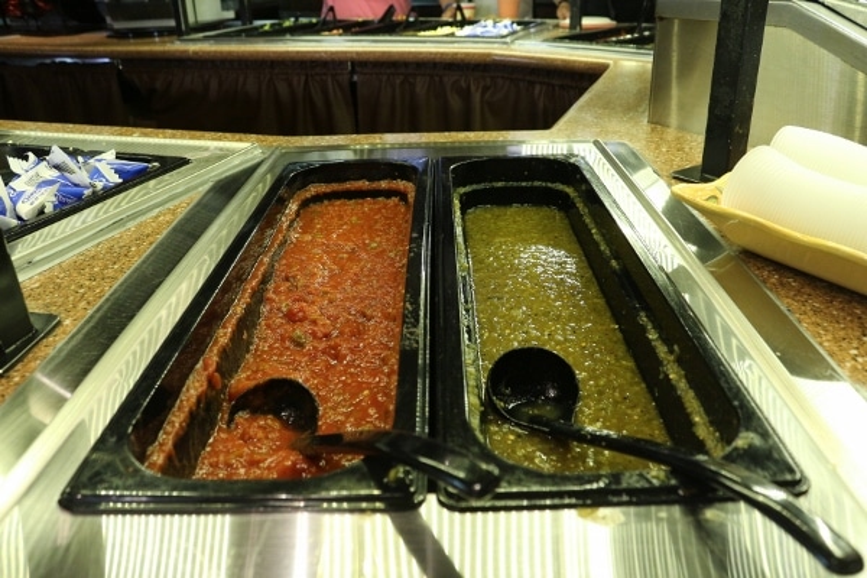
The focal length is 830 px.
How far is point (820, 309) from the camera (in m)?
0.58
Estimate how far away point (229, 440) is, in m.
0.55
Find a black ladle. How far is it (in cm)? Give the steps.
Location: (367, 441)
Opposite edges: (240, 395), (497, 484)
Apparent span = sqrt((497 - 240)^2 + (484 - 395)^2) = 272 px
Physical span ≈ 14.2 cm
Distance from the camera = focal length * physical span / apparent span = 830 * 14.2 / 272 = 43.3 cm
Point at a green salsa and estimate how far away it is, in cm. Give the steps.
Location: (558, 321)
Opposite edges: (497, 205), (610, 468)
Apparent span = sqrt((610 - 497)^2 + (468 - 205)^2) = 286 px
Physical span ≈ 23.9 cm
Distance from the camera = focal length * physical span / apparent span = 830 * 23.9 / 286 = 69.4 cm
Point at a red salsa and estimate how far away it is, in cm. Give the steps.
Location: (324, 331)
Opposite edges: (260, 476), (387, 181)
Apparent span = sqrt((387 - 260)^2 + (476 - 181)^2) = 321 px
Physical span ≈ 26.3 cm
Distance from the camera = focal length * physical span / apparent span = 830 * 26.3 / 321 = 68.0 cm
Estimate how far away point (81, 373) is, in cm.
53.3
